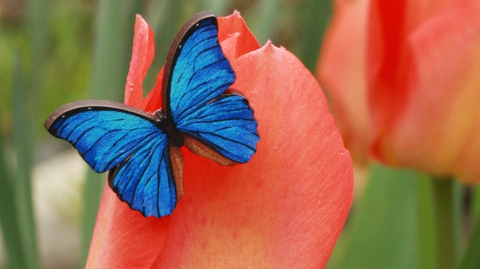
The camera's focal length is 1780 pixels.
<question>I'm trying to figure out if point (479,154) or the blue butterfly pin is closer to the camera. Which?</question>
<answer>the blue butterfly pin</answer>
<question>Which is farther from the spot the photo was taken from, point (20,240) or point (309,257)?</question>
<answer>point (20,240)</answer>
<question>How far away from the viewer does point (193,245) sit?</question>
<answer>26.9cm</answer>
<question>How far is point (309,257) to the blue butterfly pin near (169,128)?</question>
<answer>3.0cm</answer>
